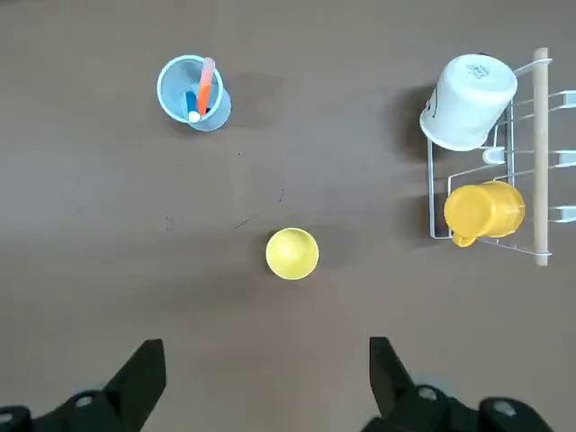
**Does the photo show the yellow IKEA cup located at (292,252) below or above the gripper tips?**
above

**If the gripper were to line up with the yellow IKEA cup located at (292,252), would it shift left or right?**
right

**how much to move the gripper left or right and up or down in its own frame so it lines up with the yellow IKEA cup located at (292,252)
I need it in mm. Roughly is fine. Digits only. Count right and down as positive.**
(12, 48)

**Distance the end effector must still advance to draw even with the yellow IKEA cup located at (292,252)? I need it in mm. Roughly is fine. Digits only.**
400

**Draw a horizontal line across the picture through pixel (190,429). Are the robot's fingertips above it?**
yes

